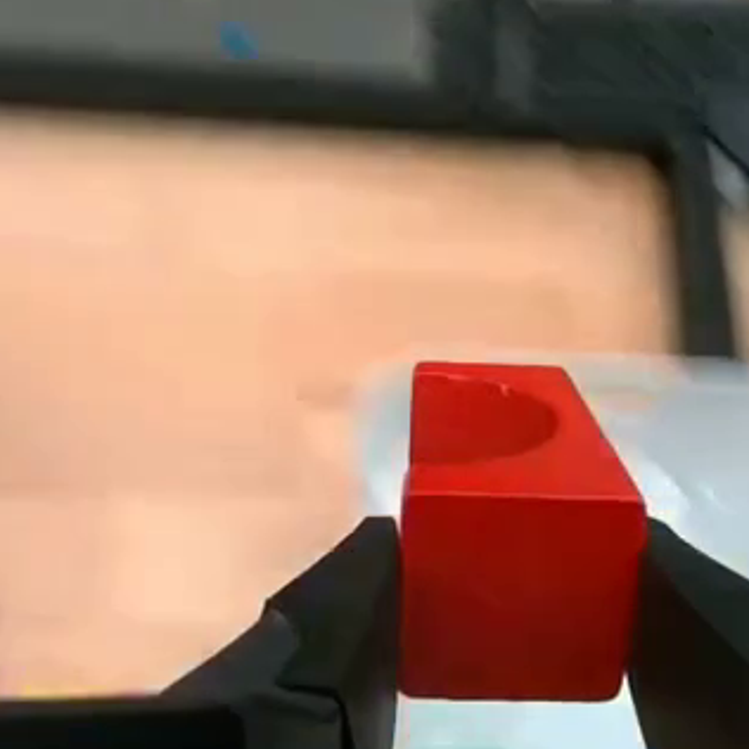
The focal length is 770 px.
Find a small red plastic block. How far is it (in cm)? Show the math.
Pixel: (525, 520)
Endpoints: (401, 529), (645, 535)
Apparent size = √((645 − 401)² + (535 − 529)²) = 244 px
True size ≈ 2.9 cm
Depth = focal length × true size ÷ apparent size = 770 × 2.9 ÷ 244 = 9.2 cm
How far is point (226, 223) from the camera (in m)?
0.32
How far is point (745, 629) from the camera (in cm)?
7.2
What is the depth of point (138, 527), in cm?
27.8
